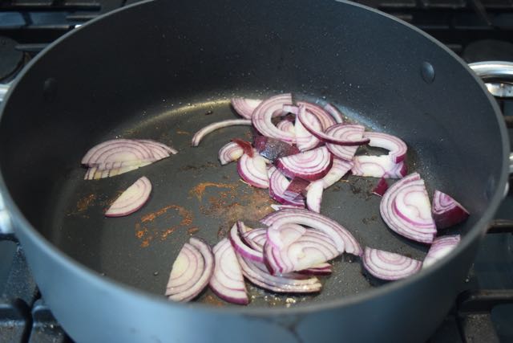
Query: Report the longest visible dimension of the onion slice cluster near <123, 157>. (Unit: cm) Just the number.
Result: 7.1
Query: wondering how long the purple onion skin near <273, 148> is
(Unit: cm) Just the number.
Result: 3.4
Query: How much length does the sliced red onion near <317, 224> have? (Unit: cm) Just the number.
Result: 6.5
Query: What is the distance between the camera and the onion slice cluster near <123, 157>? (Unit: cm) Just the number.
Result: 59.2
